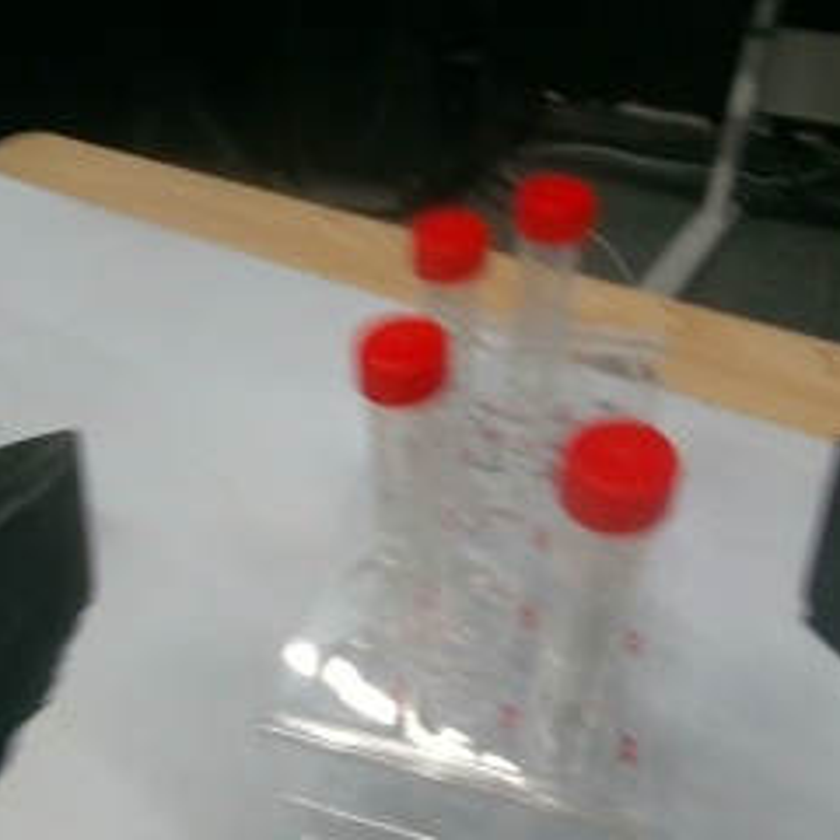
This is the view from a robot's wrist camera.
[request] teleop here, will the smooth red plastic cap located at (554, 197) fit between the pads at 9 mm open?
[reply] no
